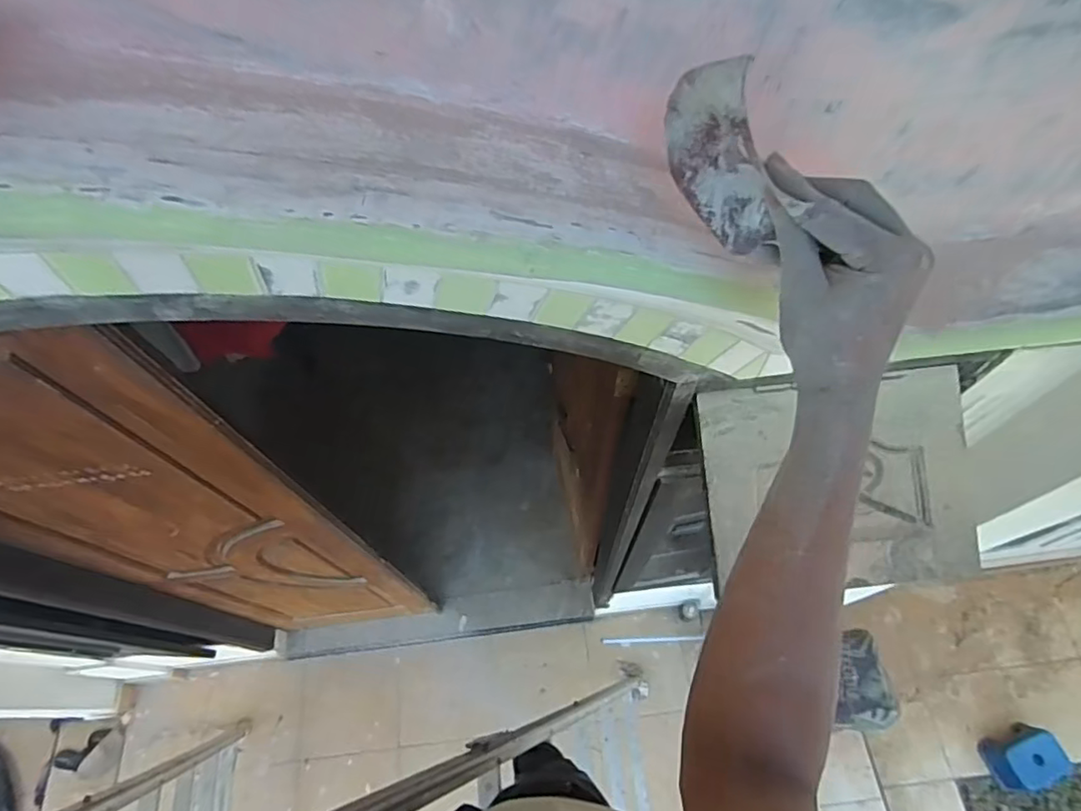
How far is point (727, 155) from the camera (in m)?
0.331
